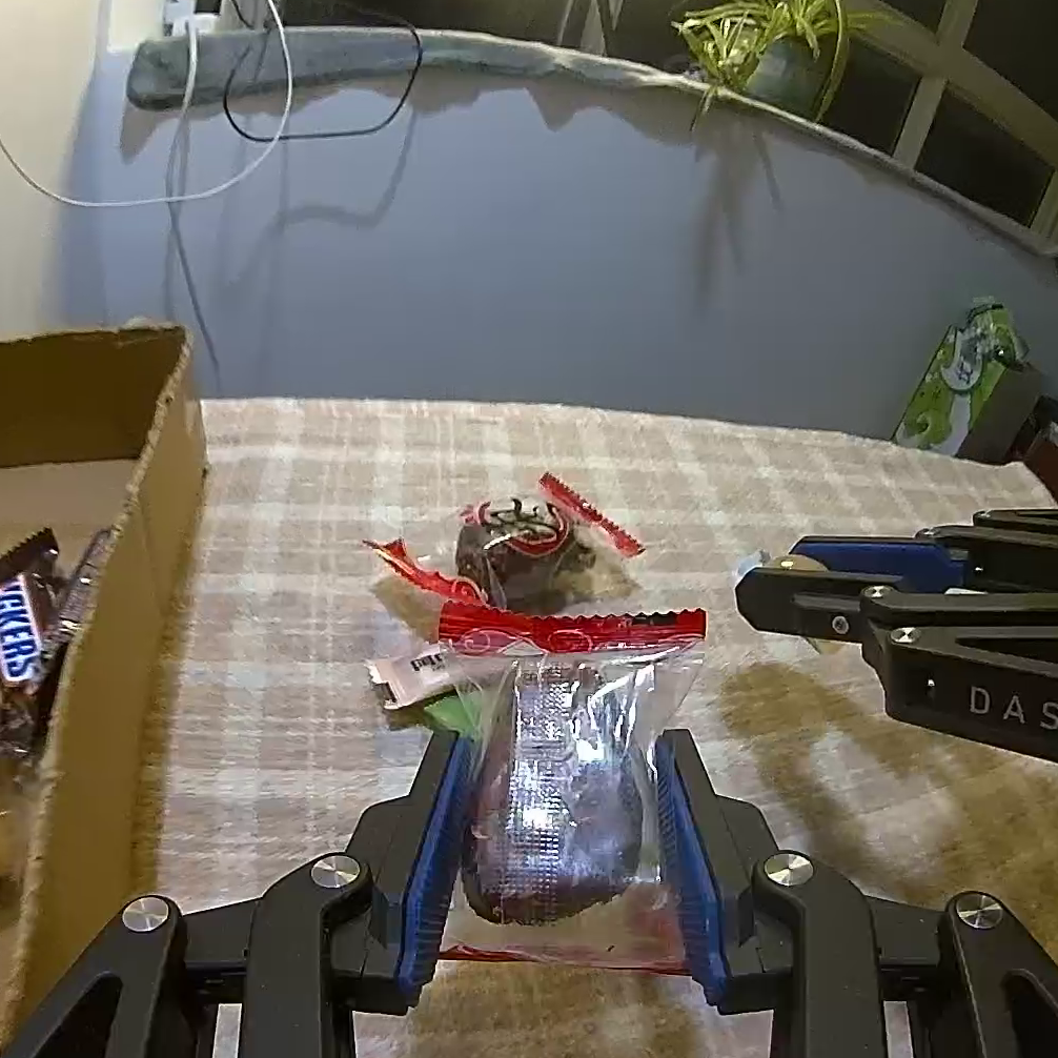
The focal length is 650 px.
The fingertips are 6 centimetres off the tabletop.
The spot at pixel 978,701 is 10 centimetres above the tabletop.
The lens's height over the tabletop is 17 centimetres.
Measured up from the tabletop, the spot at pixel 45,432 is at 2 centimetres.
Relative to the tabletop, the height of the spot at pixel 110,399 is 3 centimetres.
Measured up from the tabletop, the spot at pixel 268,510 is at 0 centimetres.
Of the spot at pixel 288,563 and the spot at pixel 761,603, the spot at pixel 761,603 is higher.
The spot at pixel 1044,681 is 11 centimetres above the tabletop.
